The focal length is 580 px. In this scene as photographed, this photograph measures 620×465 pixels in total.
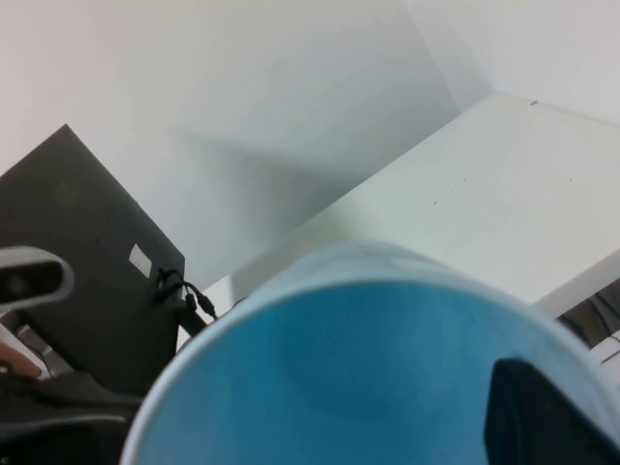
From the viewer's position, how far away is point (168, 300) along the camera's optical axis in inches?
30.05

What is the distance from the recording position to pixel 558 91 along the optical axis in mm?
724

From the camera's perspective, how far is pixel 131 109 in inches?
36.83

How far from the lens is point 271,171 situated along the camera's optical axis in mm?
1024

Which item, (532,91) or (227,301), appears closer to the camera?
(532,91)

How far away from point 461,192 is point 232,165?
0.419 metres

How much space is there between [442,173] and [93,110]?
0.546 metres

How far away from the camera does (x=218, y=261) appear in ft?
3.556

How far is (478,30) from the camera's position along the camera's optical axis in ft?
2.623

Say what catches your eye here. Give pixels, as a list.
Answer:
- cup (339, 378)

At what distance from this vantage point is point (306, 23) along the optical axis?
0.922m

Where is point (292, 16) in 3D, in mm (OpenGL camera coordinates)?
(-16, 345, -914)

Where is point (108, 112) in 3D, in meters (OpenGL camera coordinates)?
(-0.307, 0.200, -0.932)

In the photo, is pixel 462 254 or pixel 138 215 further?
pixel 138 215

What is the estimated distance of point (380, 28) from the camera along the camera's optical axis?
3.109 feet

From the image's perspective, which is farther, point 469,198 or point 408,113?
point 408,113

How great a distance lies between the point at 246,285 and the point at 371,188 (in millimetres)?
250

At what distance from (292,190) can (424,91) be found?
0.934 feet
